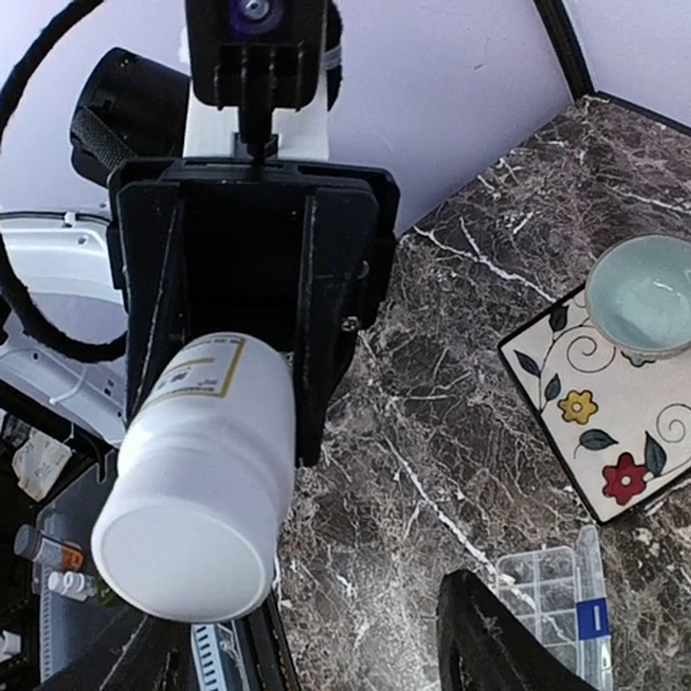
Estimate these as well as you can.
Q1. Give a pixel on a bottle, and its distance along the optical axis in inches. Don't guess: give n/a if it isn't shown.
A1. column 199, row 497, 2.6 in

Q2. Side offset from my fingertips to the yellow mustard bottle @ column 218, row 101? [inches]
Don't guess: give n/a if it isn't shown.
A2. n/a

